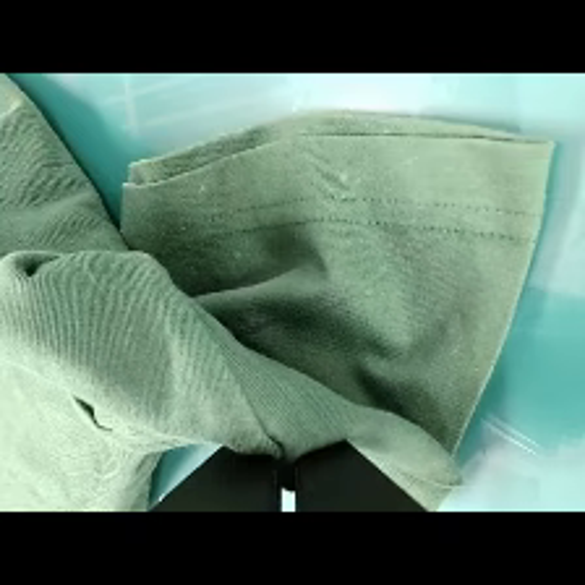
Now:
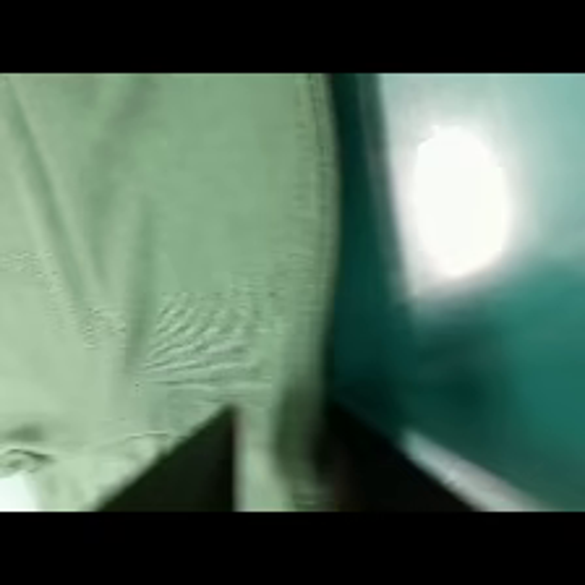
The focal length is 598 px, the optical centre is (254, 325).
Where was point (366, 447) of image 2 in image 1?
on the gripper
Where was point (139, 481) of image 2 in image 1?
on the gripper
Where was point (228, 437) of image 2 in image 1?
on the gripper
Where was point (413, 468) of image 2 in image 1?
on the gripper
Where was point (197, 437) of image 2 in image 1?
on the gripper
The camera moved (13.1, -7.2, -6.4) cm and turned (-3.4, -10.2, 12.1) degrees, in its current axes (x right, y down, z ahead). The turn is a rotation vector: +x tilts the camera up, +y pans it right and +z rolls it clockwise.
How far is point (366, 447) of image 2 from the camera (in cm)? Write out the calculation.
In image 1: it moves with the camera, so can't triangulate
Depth by eye ≈ 13.2 cm
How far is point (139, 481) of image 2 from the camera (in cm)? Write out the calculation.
In image 1: it moves with the camera, so can't triangulate
Depth by eye ≈ 11.7 cm
